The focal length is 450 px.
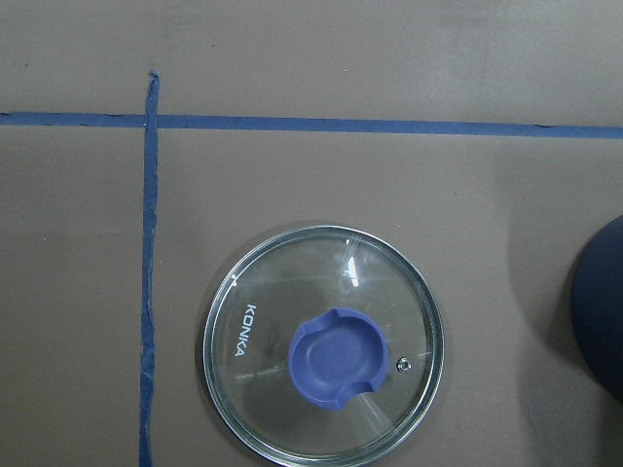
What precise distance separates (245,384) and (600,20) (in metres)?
0.406

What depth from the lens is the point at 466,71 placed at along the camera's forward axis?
35.6 centimetres

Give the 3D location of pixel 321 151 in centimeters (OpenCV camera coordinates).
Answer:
(0.7, -6.4, 33.9)

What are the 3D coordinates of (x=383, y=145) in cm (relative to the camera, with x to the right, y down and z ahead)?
(5.4, -6.9, 34.4)

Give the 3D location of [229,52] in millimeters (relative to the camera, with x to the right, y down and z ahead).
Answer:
(-61, -137, 336)

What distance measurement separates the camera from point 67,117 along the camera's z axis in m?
0.320

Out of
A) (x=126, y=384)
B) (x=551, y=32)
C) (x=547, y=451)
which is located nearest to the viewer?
(x=126, y=384)

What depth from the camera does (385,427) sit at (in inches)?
12.90

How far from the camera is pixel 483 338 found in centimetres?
34.1

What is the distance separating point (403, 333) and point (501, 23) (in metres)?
0.258

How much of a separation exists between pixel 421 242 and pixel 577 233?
0.419 feet

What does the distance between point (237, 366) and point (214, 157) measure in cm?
15.1

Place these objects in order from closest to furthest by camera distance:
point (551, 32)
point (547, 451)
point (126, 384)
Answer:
point (126, 384) < point (547, 451) < point (551, 32)

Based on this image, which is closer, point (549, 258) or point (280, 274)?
point (280, 274)

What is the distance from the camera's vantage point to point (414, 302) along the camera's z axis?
336mm

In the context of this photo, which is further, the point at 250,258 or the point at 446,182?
the point at 446,182

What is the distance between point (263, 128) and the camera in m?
0.335

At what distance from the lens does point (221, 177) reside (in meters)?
0.329

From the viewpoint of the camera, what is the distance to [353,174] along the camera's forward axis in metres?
0.340

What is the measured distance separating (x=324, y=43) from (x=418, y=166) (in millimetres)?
118

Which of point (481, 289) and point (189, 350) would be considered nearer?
point (189, 350)

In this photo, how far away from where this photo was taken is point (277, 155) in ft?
1.098

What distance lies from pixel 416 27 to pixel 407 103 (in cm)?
6.2
